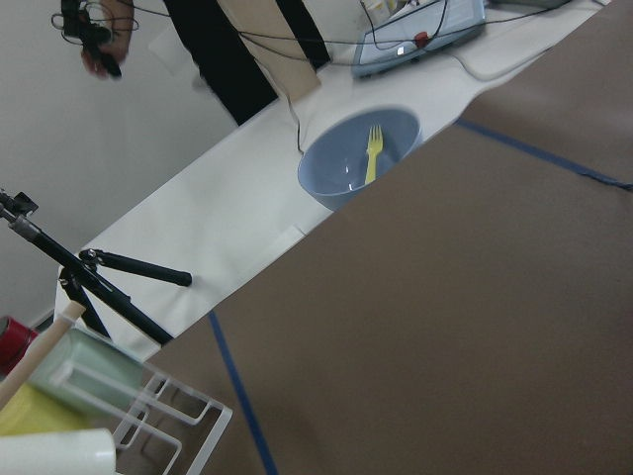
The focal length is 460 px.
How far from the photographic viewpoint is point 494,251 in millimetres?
422

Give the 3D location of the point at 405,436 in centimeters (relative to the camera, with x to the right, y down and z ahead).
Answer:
(6.9, 15.4, 36.0)

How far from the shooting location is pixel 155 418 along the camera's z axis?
484 mm

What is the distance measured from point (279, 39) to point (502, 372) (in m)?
0.83

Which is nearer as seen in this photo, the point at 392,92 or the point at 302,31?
the point at 392,92

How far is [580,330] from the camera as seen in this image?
34.6 cm

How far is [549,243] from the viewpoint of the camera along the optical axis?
40.0cm

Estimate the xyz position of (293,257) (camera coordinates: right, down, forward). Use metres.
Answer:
(-0.028, 0.021, 0.544)

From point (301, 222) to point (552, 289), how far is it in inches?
16.61

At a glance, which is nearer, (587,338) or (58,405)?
(587,338)

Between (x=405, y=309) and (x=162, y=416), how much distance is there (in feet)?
0.90

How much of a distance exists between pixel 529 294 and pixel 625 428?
0.12 meters

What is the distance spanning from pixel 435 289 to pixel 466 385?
0.10m

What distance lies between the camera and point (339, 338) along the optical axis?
444 mm

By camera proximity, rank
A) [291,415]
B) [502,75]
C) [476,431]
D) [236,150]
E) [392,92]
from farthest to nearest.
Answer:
1. [236,150]
2. [392,92]
3. [502,75]
4. [291,415]
5. [476,431]

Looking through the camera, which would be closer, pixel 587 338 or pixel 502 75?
pixel 587 338

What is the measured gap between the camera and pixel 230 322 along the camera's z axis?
0.53 meters

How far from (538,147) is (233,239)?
0.50 m

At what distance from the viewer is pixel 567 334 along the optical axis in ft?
1.14

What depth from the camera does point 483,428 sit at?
0.34 m

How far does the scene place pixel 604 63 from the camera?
49.5cm

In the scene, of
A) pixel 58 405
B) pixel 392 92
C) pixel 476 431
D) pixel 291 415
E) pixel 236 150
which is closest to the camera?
pixel 476 431

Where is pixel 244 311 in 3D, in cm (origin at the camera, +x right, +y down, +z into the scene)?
(-8.3, 8.2, 52.9)
